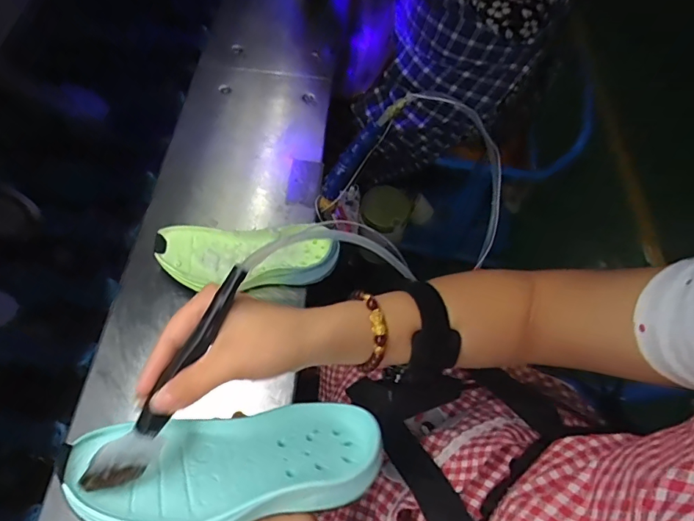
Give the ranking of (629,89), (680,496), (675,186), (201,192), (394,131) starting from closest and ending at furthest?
1. (680,496)
2. (201,192)
3. (394,131)
4. (629,89)
5. (675,186)

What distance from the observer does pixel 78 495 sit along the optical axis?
27.2cm

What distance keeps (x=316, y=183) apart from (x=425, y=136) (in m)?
0.417

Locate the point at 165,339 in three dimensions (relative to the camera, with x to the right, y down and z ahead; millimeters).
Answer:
(-112, 49, 277)

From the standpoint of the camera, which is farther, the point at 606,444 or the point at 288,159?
the point at 288,159

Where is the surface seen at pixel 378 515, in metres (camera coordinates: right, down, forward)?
(0.026, 0.222, 0.405)

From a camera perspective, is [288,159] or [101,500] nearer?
[101,500]

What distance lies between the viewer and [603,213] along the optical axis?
1.542m

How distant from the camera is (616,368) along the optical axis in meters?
0.317

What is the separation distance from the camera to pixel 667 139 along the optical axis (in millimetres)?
1354

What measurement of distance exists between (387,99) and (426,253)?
0.502 metres

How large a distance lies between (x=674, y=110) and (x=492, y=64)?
27.41 inches

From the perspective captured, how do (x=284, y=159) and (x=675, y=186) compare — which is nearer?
(x=284, y=159)

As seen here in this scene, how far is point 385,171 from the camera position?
121.8cm

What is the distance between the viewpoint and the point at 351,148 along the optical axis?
59.5cm

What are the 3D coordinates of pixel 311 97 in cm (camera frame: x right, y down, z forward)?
(-6.6, -28.4, 81.3)

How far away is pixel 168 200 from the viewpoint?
647 mm

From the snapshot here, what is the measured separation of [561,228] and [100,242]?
1.371 m

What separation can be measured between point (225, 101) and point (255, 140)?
4.06 inches

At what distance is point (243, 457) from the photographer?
0.331m

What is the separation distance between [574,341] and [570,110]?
919 mm

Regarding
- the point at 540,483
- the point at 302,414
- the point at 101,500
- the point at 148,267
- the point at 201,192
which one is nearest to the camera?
the point at 101,500

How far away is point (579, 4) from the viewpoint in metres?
0.806
